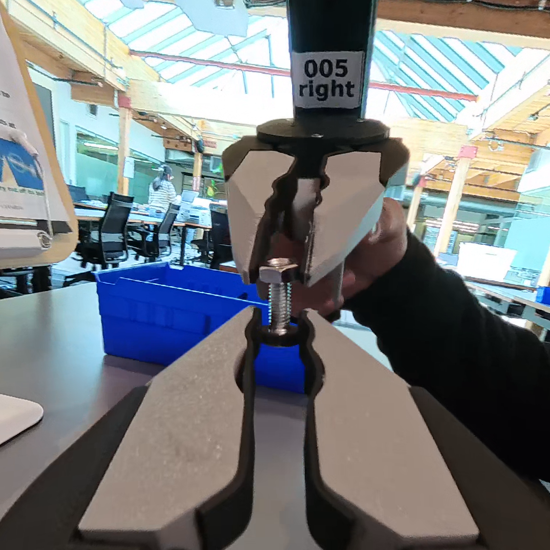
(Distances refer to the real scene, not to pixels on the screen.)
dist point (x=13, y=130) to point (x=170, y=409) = 33cm
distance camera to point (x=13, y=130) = 33cm
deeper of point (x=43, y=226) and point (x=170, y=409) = point (x=43, y=226)
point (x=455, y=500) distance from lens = 6cm
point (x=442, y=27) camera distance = 408cm
